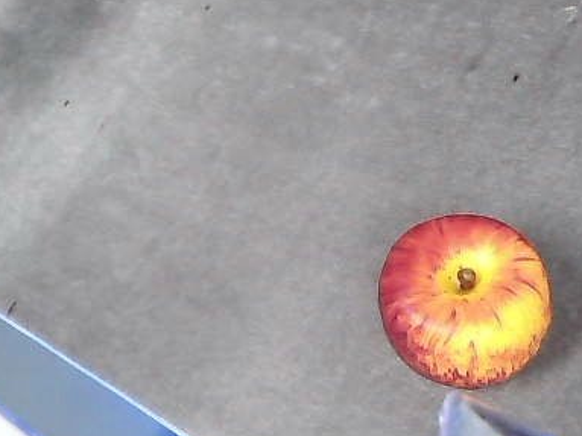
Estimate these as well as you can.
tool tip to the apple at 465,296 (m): 0.176
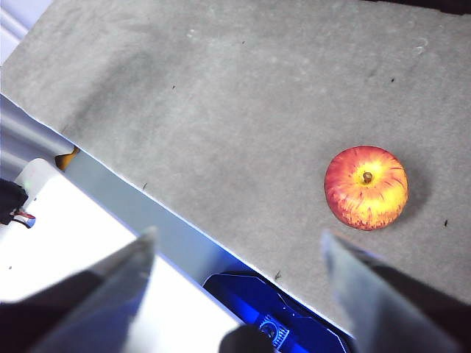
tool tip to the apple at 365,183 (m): 0.179
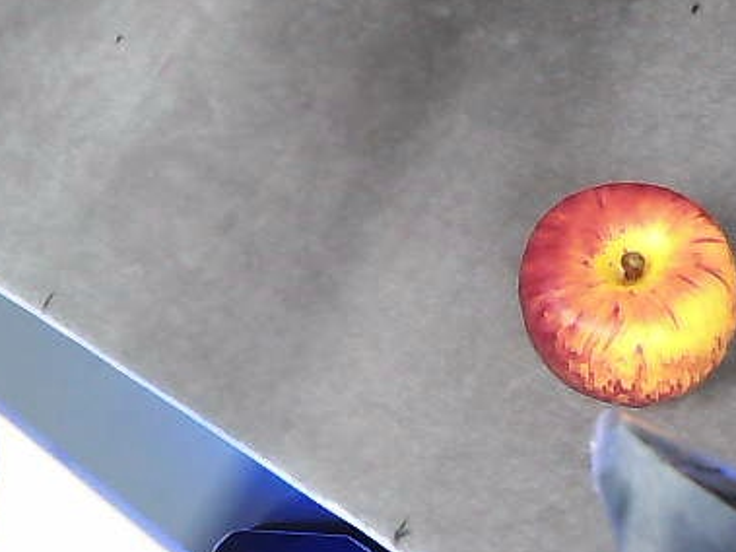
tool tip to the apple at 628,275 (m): 0.183
